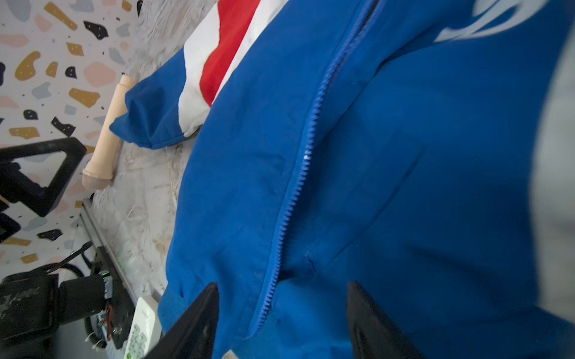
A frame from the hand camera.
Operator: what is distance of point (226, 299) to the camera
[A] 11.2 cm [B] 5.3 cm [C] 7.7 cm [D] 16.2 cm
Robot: D
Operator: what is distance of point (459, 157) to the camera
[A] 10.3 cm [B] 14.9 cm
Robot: A
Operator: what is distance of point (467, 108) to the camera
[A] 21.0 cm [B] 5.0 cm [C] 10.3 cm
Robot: C
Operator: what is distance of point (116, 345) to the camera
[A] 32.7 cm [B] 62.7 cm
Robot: A
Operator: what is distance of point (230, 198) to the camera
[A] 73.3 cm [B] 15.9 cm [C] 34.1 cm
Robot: B
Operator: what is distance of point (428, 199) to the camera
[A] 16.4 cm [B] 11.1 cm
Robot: B
